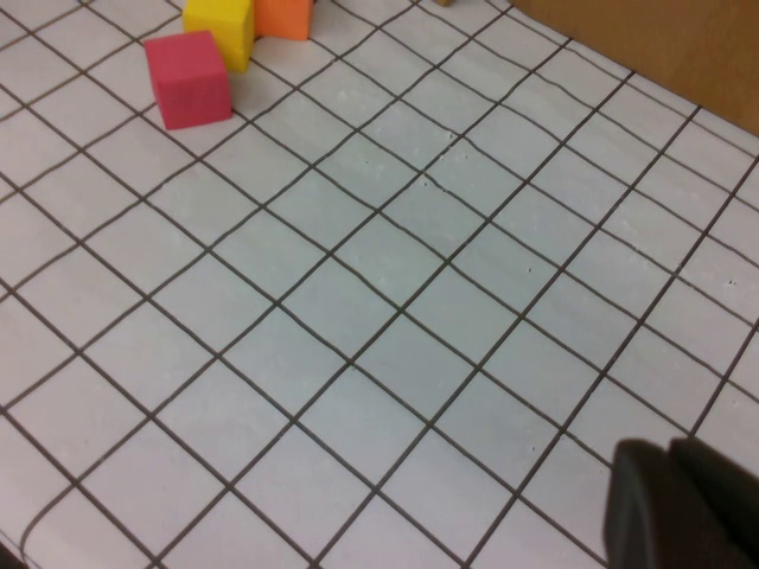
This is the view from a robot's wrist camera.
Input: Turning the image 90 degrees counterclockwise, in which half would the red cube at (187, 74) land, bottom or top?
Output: bottom
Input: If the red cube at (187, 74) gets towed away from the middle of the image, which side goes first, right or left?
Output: left
